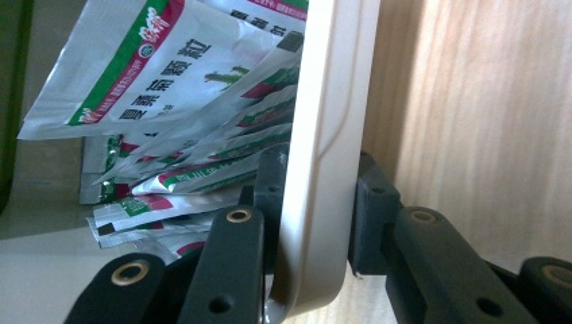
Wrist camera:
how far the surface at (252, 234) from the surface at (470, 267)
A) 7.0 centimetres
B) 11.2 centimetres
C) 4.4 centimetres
C
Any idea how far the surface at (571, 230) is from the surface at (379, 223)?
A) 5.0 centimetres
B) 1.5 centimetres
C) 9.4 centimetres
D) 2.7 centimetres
A
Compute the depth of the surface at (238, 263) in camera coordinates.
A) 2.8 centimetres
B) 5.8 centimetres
B
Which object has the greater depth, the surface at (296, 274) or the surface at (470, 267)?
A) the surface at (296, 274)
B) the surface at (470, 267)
A
